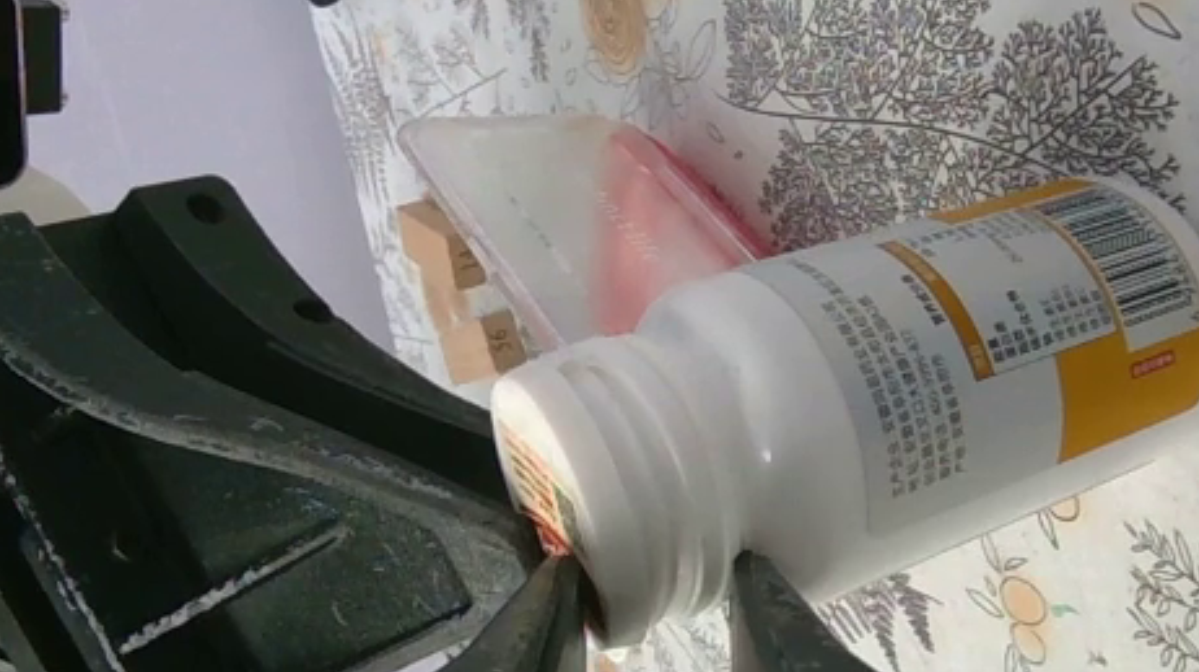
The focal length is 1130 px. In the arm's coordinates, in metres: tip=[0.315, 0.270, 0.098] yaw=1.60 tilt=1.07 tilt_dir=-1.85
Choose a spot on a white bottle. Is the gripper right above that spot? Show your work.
White bottle: pixel (873, 393)
Going straight down, the gripper lands at: (1164, 382)
Offset right in the picture ≈ 0.006 m (measured parallel to the ground, though from here the point appears left of the landing spot)
Offset up in the picture ≈ 0.023 m
Picture right, in the arm's axes = (cos(yaw), sin(yaw)) = (cos(1.60), sin(1.60)) = (-0.029, 1.000)
Picture up, in the arm's axes = (-sin(yaw), cos(yaw)) = (-1.000, -0.029)
Move = offset right * picture right + offset up * picture up = 0.006 * (-0.029, 1.000) + 0.023 * (-1.000, -0.029) = (-0.023, 0.005) m
Goal = tip + move = (0.315, 0.270) + (-0.023, 0.005) = (0.292, 0.275) m
Distance to move = sqrt((-0.023)^2 + 0.005^2) = 0.024 m
Lined up (within 0.02 m)? 0.024 >= 0.02, so no
